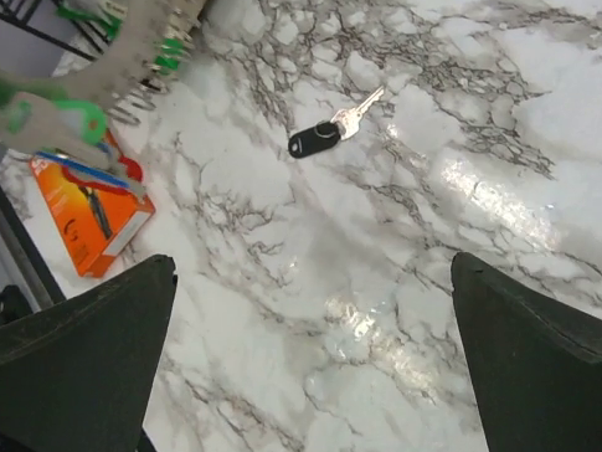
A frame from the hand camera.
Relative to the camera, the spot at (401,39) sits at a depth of 368 millimetres.
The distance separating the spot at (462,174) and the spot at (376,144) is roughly 71 millimetres.
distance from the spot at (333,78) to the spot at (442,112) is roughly 100 millimetres
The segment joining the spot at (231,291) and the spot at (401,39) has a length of 249 millimetres.
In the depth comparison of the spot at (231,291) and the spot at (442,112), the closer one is the spot at (442,112).
